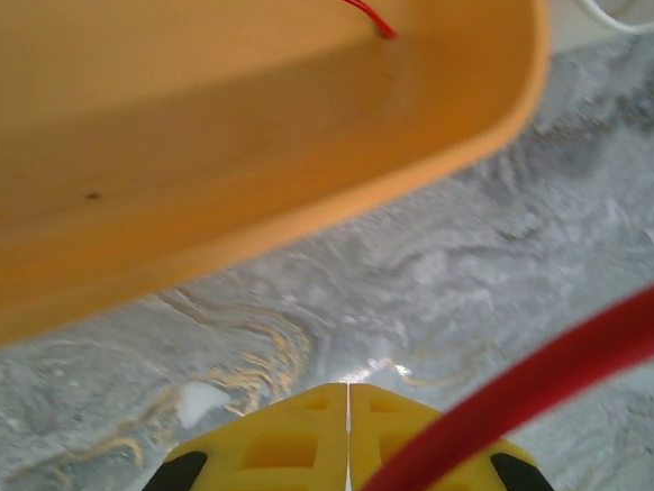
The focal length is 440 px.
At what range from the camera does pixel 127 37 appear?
0.164 meters

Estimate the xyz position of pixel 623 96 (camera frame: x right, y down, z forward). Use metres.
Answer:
(0.216, -0.109, 0.311)

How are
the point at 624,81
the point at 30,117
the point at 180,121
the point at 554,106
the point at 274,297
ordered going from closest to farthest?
1. the point at 30,117
2. the point at 180,121
3. the point at 274,297
4. the point at 554,106
5. the point at 624,81

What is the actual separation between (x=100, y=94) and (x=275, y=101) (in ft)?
0.222

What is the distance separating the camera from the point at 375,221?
22.2 centimetres

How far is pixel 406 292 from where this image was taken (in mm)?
232

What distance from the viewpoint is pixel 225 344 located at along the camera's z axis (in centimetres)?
19.1

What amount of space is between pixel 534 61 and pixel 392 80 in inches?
2.61

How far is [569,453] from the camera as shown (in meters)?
0.300

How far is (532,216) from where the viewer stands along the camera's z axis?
273mm

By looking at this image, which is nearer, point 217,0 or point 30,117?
point 30,117

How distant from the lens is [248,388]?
0.644ft

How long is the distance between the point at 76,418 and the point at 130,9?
154 millimetres

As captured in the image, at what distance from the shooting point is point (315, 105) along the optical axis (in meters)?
0.198

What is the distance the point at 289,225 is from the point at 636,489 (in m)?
0.391

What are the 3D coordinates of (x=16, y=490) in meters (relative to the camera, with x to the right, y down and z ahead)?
(-0.111, 0.087, 0.160)

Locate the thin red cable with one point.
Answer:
(561, 374)

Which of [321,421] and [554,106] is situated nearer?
[321,421]
